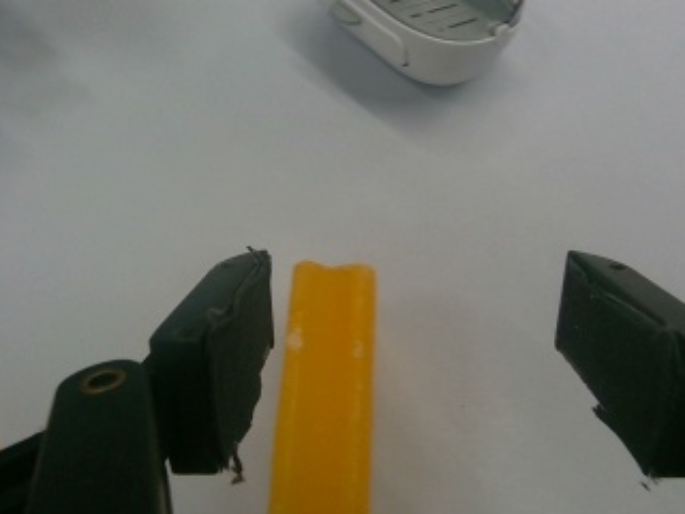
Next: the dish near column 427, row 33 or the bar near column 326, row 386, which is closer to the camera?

bar

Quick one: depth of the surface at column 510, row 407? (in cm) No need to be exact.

20

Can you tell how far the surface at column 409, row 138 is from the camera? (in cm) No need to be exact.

26

